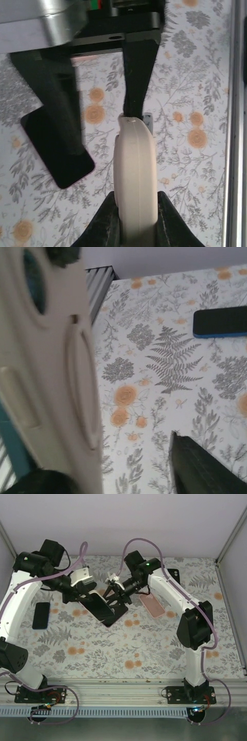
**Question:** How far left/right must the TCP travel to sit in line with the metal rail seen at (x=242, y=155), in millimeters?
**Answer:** 210 mm to the right.

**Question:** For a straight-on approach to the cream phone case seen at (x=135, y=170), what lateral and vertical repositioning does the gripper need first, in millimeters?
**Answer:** 1 mm to the left, 29 mm up.

